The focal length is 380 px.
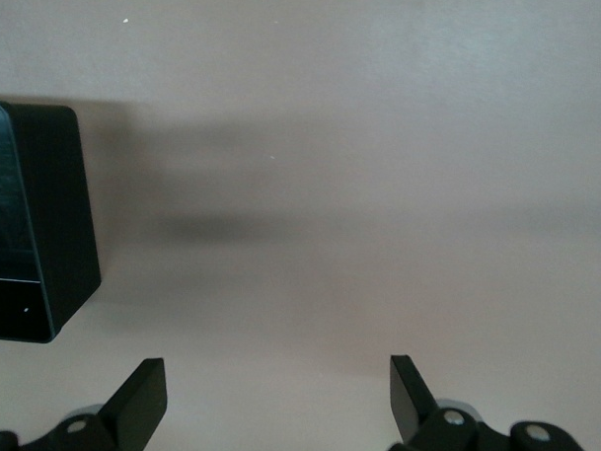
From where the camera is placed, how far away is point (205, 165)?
417 millimetres

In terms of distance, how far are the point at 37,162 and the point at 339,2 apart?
0.314 metres

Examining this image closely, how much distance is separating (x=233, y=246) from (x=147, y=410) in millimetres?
316

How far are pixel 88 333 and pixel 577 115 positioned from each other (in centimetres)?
62.0

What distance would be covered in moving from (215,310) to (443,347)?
285 millimetres

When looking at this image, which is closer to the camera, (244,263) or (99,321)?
(244,263)

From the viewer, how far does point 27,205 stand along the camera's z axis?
33.2cm

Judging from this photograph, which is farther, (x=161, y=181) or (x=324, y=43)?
(x=161, y=181)

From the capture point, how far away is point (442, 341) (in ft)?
1.515

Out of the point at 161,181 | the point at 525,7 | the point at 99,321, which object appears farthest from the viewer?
the point at 99,321

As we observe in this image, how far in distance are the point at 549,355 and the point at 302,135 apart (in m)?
0.394

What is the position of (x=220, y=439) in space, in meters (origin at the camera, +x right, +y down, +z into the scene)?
(-0.115, 0.308, 0.546)

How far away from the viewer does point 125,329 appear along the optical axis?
1.629 feet

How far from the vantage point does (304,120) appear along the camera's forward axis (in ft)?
1.284

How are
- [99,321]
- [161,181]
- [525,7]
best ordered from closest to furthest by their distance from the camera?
[525,7] < [161,181] < [99,321]

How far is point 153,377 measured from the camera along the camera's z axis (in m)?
0.138

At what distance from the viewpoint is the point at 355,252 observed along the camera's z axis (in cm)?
43.3

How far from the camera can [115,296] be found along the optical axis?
0.482 meters

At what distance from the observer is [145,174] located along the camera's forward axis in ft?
1.397

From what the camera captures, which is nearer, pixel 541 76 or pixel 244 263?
pixel 541 76

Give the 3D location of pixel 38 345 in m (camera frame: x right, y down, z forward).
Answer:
(-0.355, 0.164, 0.517)

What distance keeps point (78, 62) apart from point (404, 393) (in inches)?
17.19

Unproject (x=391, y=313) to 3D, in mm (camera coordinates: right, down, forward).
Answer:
(109, 105, 455)
